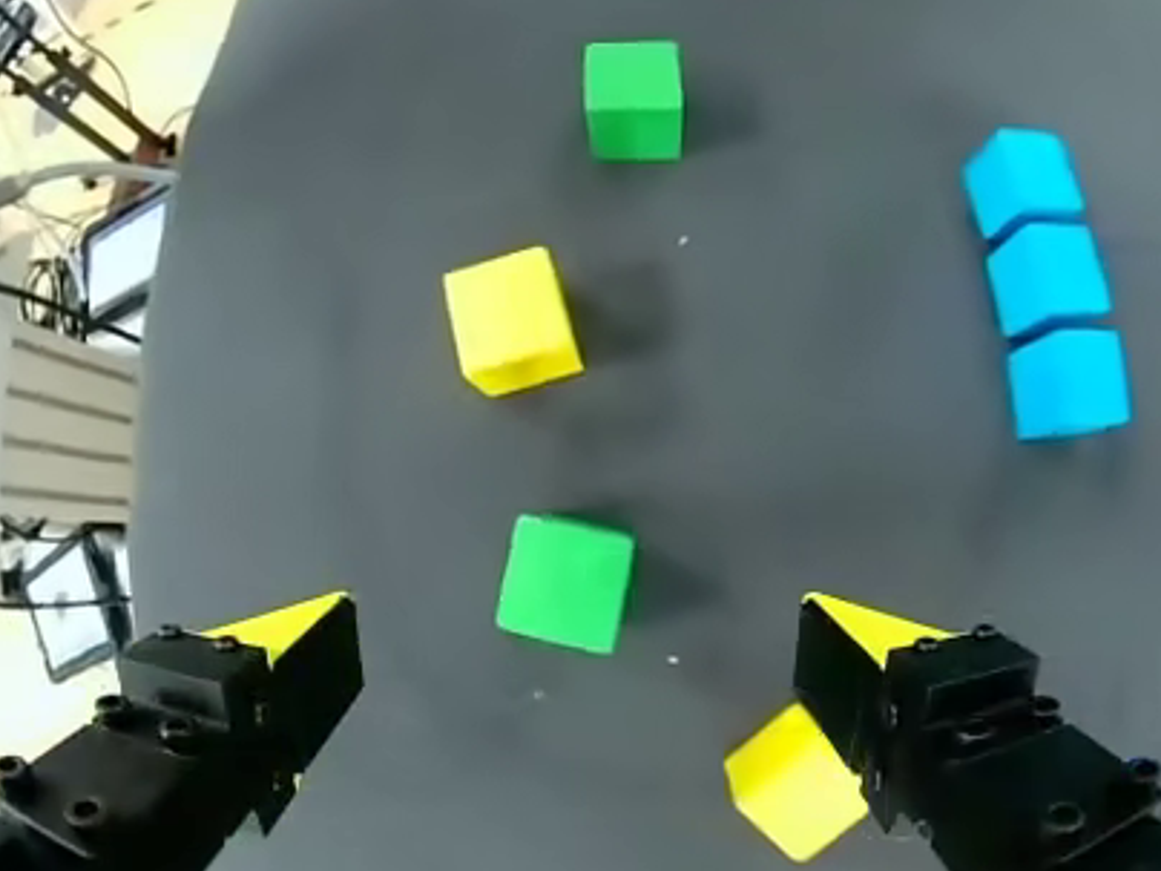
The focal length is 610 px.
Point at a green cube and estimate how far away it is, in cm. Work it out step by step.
Location: (570, 567)
Opposite edges: (507, 570), (626, 595)
Span in pixels = √((626 - 507)² + (595 - 570)²) = 122 px
Physical span ≈ 3.0 cm
Distance = focal length × physical span / span in pixels = 610 × 3.0 / 122 = 15.0 cm
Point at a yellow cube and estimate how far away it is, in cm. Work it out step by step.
Location: (507, 309)
Opposite edges: (455, 338), (563, 308)
Span in pixels = √((563 - 455)² + (338 - 308)²) = 112 px
Physical span ≈ 3.0 cm
Distance = focal length × physical span / span in pixels = 610 × 3.0 / 112 = 16.3 cm
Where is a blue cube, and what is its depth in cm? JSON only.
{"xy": [1070, 383], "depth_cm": 13.9}
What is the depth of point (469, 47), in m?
0.216
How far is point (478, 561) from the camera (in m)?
0.177
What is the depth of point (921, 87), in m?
0.193
